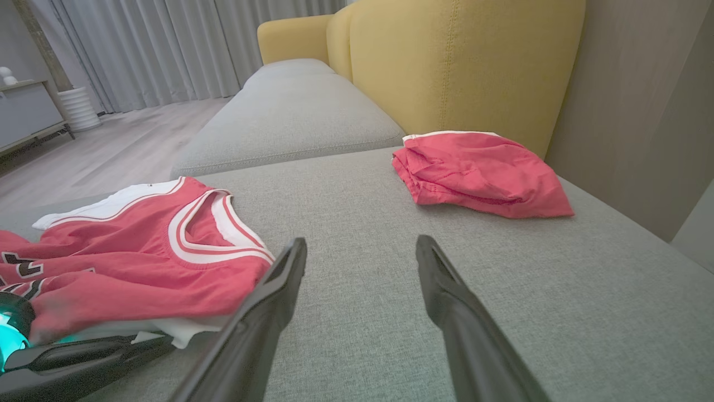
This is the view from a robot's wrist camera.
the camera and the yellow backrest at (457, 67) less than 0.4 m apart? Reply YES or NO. NO
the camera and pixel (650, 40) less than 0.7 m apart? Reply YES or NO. YES
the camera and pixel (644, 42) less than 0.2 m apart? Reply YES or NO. NO
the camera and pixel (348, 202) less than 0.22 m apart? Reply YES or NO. NO
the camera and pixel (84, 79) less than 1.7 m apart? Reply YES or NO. NO
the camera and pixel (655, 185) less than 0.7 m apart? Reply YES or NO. YES
